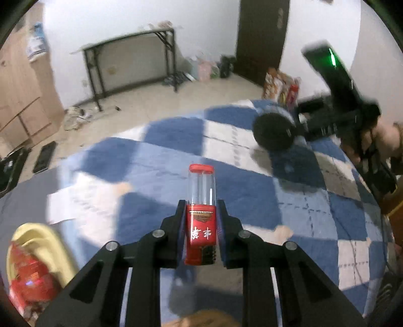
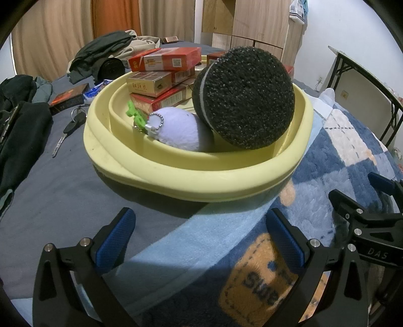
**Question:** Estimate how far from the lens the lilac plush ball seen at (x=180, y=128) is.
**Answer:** 10.4 cm

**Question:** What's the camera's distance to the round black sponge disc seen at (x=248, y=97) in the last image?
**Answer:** 7.9 cm

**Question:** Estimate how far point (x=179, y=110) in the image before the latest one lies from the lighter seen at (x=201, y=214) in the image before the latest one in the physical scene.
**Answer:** 118.9 cm

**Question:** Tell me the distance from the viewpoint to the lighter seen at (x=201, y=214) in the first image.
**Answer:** 11.0 cm

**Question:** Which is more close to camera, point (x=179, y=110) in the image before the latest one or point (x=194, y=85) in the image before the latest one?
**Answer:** Point (x=179, y=110) in the image before the latest one

